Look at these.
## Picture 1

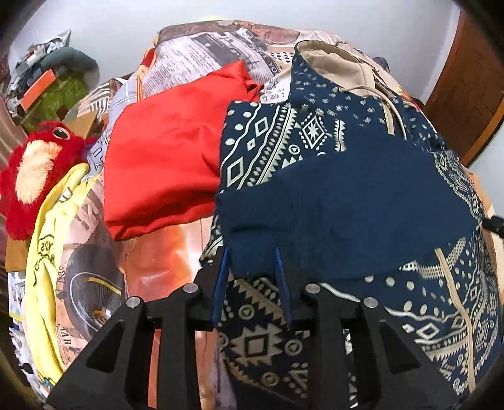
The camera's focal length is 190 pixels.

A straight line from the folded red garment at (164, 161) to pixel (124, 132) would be 0.103 meters long.
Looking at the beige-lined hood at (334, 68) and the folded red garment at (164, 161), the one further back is the beige-lined hood.
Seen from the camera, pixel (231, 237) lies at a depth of 0.131 meters.
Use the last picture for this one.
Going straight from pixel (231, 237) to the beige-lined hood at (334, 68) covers 0.345 meters.
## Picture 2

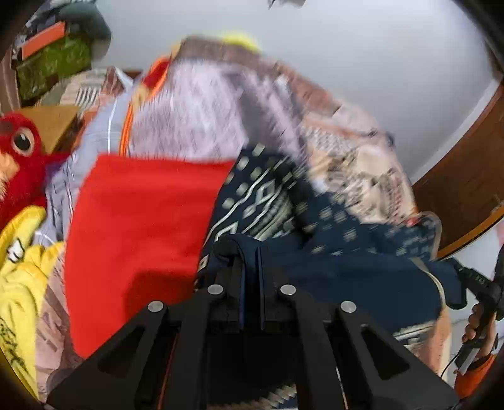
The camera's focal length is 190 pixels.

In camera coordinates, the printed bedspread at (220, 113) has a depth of 0.247 meters.
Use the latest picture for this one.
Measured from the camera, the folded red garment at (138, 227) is 0.157 meters away.
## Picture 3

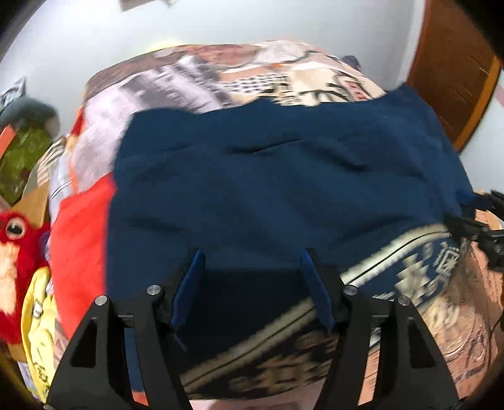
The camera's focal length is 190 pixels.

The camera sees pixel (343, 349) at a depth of 0.043 meters.
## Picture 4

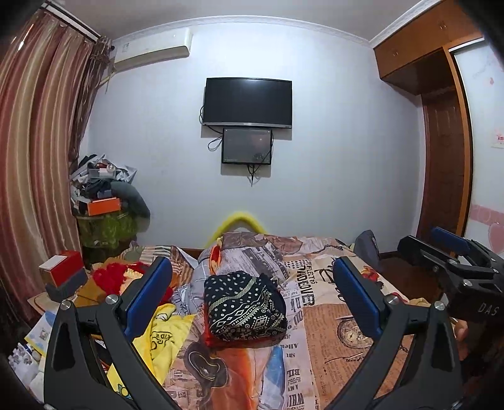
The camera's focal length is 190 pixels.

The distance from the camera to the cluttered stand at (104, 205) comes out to 1.097 meters.
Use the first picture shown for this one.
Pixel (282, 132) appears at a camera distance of 0.181 meters.
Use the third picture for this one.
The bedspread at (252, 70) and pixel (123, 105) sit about 0.269 meters from each other.
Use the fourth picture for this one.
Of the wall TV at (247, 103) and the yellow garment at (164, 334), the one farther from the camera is the wall TV.
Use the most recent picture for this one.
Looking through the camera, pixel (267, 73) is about 1.425 meters away.
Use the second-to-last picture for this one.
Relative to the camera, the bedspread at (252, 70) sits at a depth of 0.342 meters.
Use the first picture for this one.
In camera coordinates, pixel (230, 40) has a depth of 0.333 meters.
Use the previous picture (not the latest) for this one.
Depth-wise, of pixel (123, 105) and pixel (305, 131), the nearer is pixel (305, 131).
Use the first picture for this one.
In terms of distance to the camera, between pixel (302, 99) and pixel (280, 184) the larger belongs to pixel (302, 99).
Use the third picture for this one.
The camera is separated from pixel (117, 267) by 0.102 meters.
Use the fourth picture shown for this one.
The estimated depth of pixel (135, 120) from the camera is 1.441 meters.
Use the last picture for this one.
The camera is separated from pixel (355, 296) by 0.093 meters.
